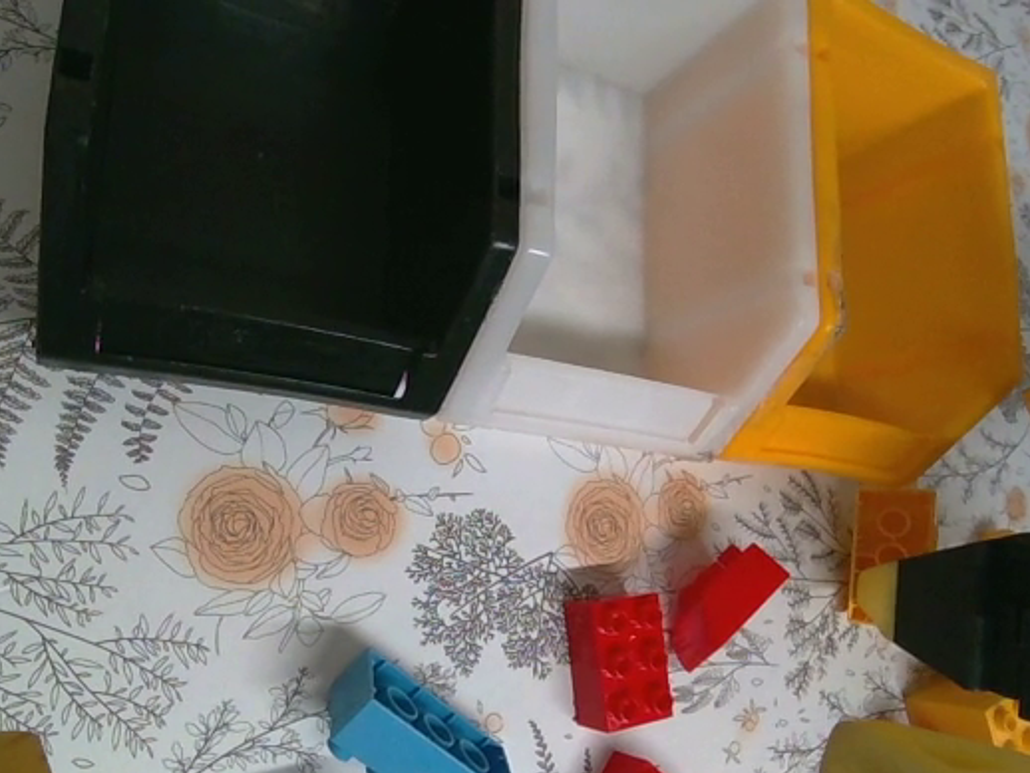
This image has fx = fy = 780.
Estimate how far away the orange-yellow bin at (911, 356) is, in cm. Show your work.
True size: about 18.2 cm
Edge pixels: (860, 478), (942, 47)
Size in pixels = sqrt((942 - 860)^2 + (478 - 47)^2) = 439 px
Distance from the camera = focal length * true size / size in pixels = 780 * 18.2 / 439 = 32.3 cm
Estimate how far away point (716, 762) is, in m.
0.33
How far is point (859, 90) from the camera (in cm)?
33.7
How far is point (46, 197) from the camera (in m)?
0.18
